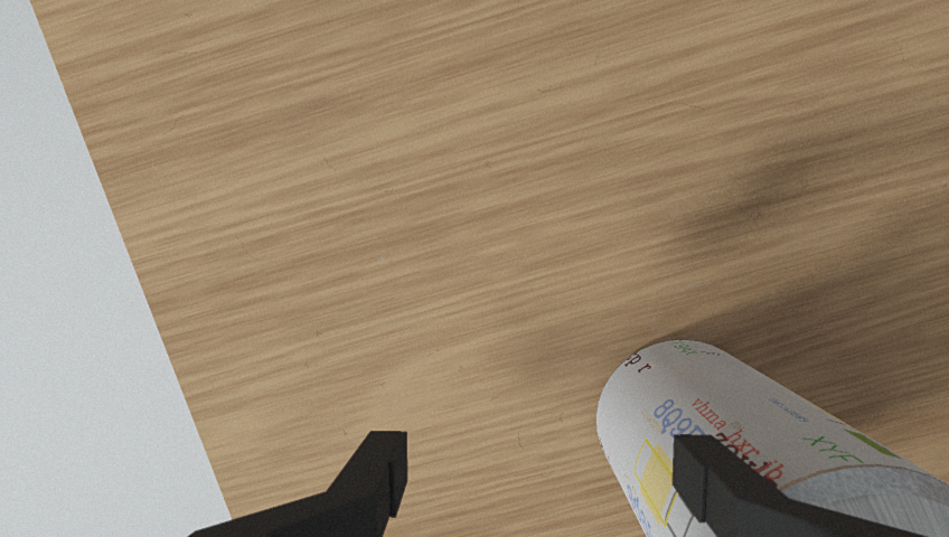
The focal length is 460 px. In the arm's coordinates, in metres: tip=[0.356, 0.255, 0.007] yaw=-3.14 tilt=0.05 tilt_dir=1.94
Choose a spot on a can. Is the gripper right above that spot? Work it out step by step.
Can: at (759, 434)
Where the gripper would land: (514, 351)
Error right in the image ≈ 0.061 m
Error up in the image ≈ 0.005 m, after correcting for the viewing angle (in raw pixels, the point is below the landing spot)
Image right, in the arm's axes = (cos(yaw), sin(yaw)) = (cos(-3.14), sin(-3.14)) = (-1.000, -0.002)
Image up, in the arm's axes = (-sin(yaw), cos(yaw)) = (0.002, -1.000)
Move = error right × image right + error up × image up = 0.061 × (-1.000, -0.002) + 0.005 × (0.002, -1.000) = (-0.061, -0.005) m
New position = tip + move = (0.356, 0.255) + (-0.061, -0.005) = (0.295, 0.250) m
Length of the move = √((-0.061)² + (-0.005)²) = 0.061 m
Lined up (within 0.02 m)? 0.061 ≥ 0.02, so no
